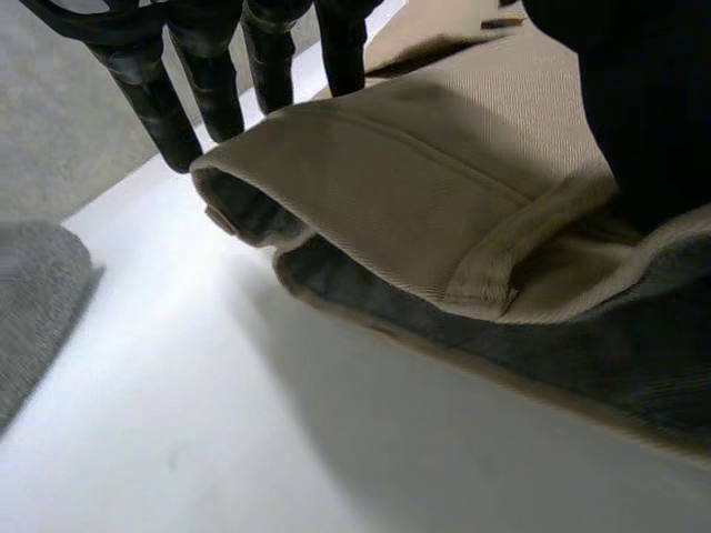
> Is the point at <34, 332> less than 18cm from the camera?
nope
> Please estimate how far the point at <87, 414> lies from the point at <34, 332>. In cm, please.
~8.5cm
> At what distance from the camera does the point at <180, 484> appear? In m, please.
Around 0.147m.
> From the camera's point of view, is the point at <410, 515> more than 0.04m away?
yep
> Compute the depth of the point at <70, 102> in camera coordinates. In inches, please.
Depth: 20.5in.
